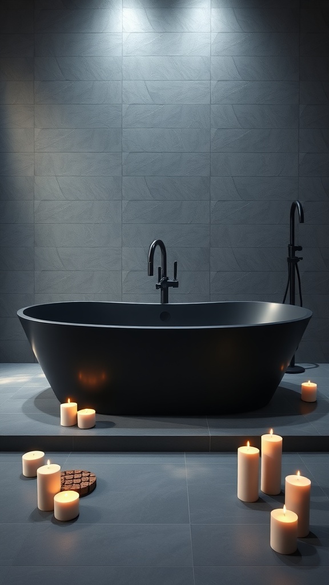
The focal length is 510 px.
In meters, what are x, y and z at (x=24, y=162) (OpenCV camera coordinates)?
(-1.17, -1.09, 4.27)

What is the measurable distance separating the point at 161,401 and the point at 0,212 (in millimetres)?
2406

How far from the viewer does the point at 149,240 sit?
4.27 meters

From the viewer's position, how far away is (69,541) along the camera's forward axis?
1692 mm

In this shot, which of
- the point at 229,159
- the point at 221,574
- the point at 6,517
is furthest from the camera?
the point at 229,159

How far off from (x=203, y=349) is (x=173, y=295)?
5.52 feet

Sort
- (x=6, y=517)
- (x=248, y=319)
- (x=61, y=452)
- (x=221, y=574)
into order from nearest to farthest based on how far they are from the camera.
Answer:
(x=221, y=574), (x=6, y=517), (x=61, y=452), (x=248, y=319)

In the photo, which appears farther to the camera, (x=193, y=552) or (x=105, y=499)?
(x=105, y=499)

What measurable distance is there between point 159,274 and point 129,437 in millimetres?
1378

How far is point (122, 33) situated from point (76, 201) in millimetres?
1424

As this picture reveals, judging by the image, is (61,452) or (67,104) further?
(67,104)

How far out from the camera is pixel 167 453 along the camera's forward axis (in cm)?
245

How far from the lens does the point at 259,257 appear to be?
4266mm

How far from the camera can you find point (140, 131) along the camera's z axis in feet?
13.9

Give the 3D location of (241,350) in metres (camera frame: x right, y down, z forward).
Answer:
(0.40, 0.30, 2.64)

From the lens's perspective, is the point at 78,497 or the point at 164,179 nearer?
the point at 78,497

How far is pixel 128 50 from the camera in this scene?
422 cm

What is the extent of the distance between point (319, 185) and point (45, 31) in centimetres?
259

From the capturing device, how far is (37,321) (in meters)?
2.74

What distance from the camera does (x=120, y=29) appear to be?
4.21 m

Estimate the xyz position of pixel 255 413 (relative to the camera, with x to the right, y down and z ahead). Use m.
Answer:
(0.50, 0.66, 2.79)

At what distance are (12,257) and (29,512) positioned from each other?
9.06 feet

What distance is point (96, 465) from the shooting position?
90.9 inches
